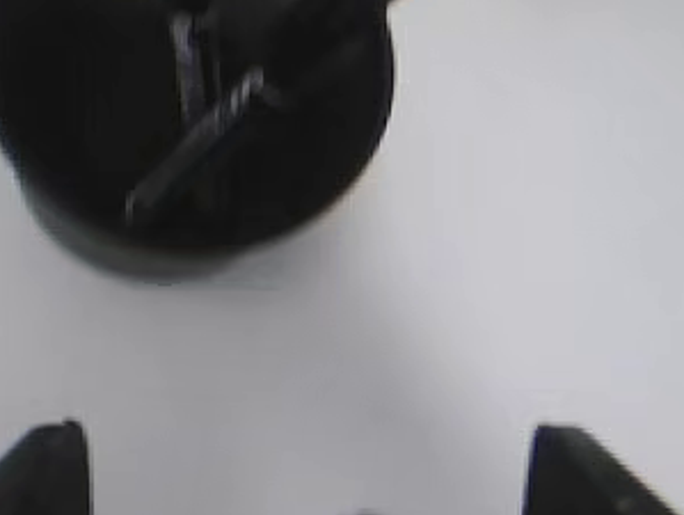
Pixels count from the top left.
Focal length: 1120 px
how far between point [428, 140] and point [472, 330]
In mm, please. 57
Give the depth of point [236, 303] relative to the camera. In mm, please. 311
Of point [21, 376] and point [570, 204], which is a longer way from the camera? point [570, 204]
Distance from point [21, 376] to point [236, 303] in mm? 60
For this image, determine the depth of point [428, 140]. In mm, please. 331
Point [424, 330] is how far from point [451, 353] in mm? 10
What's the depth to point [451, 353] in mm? 324
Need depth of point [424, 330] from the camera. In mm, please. 323
